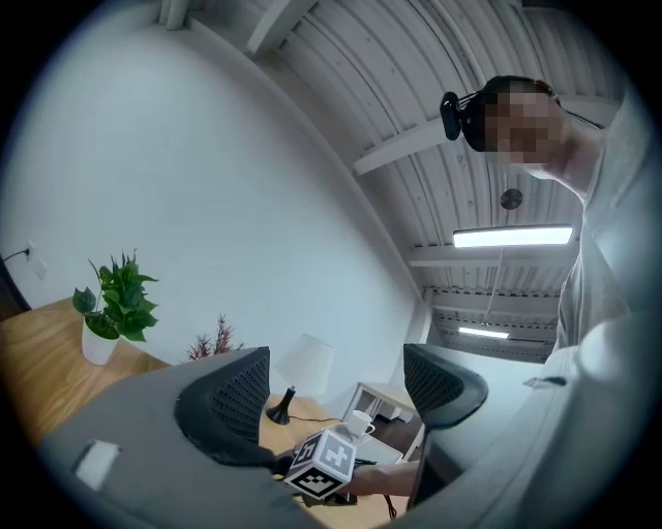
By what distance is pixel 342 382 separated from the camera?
5.102ft

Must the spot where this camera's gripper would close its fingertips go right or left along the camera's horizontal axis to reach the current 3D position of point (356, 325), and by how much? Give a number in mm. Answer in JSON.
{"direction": "right", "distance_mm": 257}

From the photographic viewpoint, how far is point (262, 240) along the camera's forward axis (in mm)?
1092

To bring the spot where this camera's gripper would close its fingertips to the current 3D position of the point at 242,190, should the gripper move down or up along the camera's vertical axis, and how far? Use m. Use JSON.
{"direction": "up", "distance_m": 0.596}

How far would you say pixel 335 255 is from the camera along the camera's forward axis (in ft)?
5.01

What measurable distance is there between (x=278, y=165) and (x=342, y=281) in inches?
48.55

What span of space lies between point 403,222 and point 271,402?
2355 millimetres

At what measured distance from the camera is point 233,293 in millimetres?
957

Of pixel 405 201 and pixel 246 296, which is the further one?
pixel 405 201

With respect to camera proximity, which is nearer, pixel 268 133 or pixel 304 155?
pixel 268 133

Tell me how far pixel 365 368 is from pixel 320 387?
66.56 inches

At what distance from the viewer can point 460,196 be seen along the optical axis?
4.508 ft

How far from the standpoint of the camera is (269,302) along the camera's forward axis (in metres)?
1.11

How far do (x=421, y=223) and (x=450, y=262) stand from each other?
69.1cm

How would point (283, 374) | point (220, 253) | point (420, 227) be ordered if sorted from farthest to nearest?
point (420, 227) > point (220, 253) > point (283, 374)

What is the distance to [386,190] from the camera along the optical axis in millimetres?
1793

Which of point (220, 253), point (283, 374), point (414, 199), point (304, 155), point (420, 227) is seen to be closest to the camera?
point (283, 374)

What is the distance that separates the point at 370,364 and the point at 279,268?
176.6 centimetres

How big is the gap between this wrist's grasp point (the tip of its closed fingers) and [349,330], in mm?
1662

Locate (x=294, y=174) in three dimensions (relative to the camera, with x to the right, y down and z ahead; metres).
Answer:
(-0.342, -0.805, 1.246)

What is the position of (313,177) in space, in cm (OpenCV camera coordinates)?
(-18.3, -84.3, 137.5)

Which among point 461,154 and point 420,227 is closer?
point 461,154

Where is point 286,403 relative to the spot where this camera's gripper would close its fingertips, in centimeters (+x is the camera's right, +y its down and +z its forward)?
(-19.0, 48.6, 36.2)

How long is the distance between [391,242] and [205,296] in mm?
2075

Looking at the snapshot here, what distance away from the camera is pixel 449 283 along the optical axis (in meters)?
2.62

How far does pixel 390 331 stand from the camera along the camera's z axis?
85.42 inches

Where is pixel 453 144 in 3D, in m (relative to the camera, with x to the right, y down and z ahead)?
(1.113, -1.118, 1.005)
